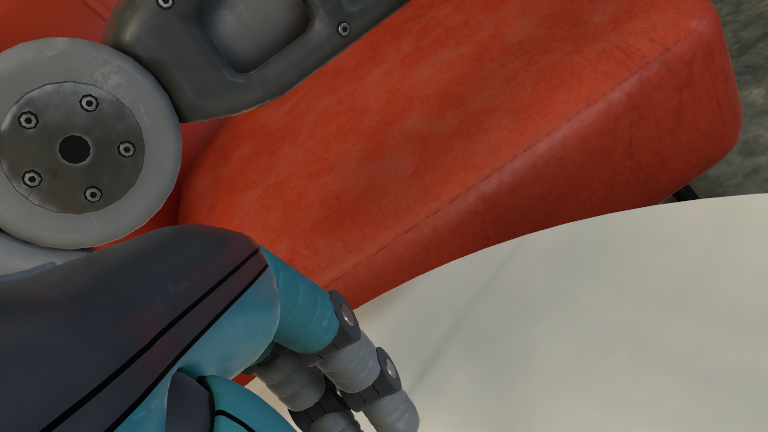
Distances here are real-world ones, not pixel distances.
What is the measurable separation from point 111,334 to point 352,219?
1.921ft

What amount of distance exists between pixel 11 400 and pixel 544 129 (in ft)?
1.968

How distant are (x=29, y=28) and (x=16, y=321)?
906 mm

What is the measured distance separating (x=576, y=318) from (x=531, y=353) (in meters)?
0.023

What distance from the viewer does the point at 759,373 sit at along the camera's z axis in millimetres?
220

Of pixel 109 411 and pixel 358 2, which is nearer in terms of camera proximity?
pixel 109 411

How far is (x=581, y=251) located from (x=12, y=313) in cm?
25.7

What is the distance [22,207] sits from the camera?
0.697 feet

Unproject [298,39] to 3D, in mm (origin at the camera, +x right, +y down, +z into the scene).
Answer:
(-32, -67, 251)

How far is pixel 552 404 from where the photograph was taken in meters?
0.252

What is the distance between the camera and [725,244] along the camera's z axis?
0.847 ft

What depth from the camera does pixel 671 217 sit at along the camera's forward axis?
0.919 feet

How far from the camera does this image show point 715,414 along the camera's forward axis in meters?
0.219

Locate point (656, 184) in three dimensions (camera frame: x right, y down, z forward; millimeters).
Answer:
(283, -33, 689)

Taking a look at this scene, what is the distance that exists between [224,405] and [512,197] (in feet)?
1.884

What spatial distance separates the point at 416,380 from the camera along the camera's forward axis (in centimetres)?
29.4

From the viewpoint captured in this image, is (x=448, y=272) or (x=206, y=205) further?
(x=206, y=205)

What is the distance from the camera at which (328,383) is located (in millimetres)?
198

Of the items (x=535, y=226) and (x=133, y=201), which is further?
(x=535, y=226)

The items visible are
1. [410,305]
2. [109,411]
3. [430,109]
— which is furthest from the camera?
[430,109]

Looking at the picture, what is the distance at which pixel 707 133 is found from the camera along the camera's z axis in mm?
675

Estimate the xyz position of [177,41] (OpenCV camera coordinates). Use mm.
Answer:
(-71, -60, 227)

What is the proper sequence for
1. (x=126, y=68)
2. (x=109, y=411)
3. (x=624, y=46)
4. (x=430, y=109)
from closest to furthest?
(x=109, y=411) → (x=126, y=68) → (x=624, y=46) → (x=430, y=109)
